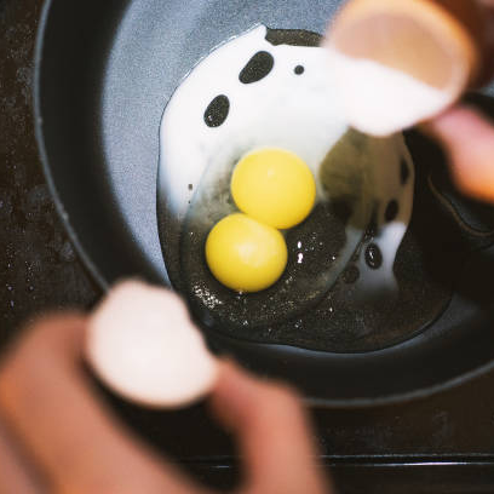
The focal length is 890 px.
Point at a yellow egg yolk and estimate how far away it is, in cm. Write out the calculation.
Pixel: (274, 188)
Edge pixels: (236, 166), (311, 208)
Size in the image = √((311 − 236)² + (208 − 166)²) = 86 px
Actual size ≈ 3.6 cm
Depth = focal length × actual size ÷ size in the image = 890 × 3.6 ÷ 86 = 37.3 cm
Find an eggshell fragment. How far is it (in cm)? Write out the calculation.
Pixel: (149, 348)
Edge pixels: (102, 302), (200, 397)
Size in the image = √((200 − 102)² + (397 − 302)²) = 136 px
Actual size ≈ 4.5 cm
Depth = focal length × actual size ÷ size in the image = 890 × 4.5 ÷ 136 = 29.4 cm
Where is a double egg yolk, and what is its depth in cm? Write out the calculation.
Pixel: (260, 219)
Edge pixels: (231, 288), (288, 151)
Size in the image = √((288 − 231)² + (288 − 151)²) = 148 px
Actual size ≈ 6.1 cm
Depth = focal length × actual size ÷ size in the image = 890 × 6.1 ÷ 148 = 36.7 cm
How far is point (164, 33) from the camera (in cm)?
37.7
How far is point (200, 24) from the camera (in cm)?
37.9
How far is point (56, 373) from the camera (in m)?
0.277
